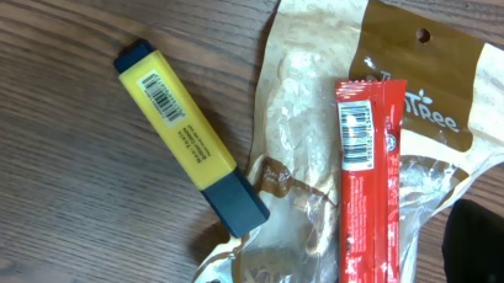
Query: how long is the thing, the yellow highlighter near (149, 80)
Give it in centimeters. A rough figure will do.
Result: I'd put the yellow highlighter near (149, 80) at 12 cm.
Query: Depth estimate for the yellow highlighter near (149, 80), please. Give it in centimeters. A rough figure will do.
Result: 20 cm from the camera.
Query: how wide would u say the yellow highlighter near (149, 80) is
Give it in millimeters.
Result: It's about 24 mm across.
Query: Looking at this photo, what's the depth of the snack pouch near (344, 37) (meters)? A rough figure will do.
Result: The depth is 0.20 m.
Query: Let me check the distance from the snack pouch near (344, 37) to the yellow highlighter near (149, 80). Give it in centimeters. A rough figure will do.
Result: About 10 cm.
